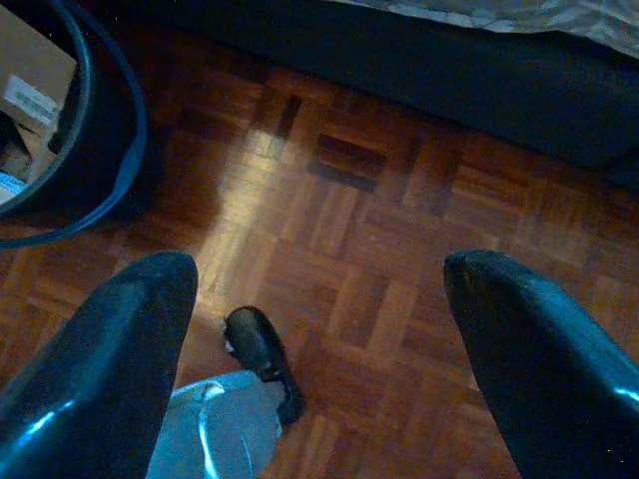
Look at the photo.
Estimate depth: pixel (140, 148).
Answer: about 0.53m
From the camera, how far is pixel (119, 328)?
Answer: about 0.06m
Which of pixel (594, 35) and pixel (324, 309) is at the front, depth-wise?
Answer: pixel (594, 35)
